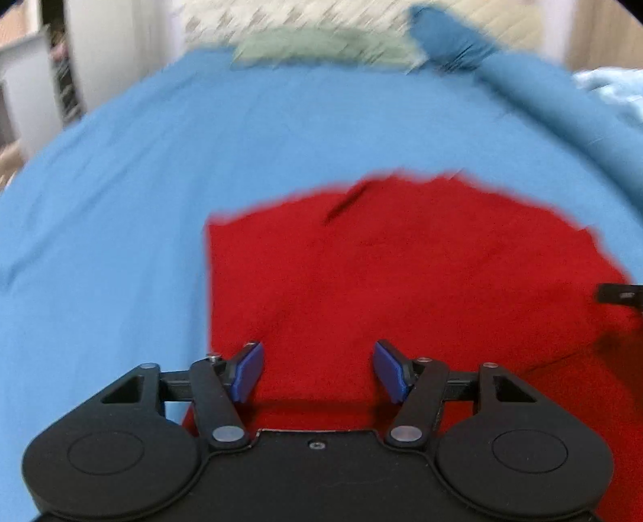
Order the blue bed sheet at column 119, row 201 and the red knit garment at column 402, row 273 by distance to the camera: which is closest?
The red knit garment
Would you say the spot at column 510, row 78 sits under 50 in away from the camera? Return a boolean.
True
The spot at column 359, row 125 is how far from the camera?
Approximately 16 in
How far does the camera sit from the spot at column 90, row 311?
Approximately 6 in
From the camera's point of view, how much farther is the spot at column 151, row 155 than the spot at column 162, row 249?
Approximately 4 in
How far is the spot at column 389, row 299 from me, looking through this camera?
Approximately 7 in
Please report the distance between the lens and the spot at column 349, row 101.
Approximately 20 in
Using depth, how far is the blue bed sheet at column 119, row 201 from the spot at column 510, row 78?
Approximately 41 in
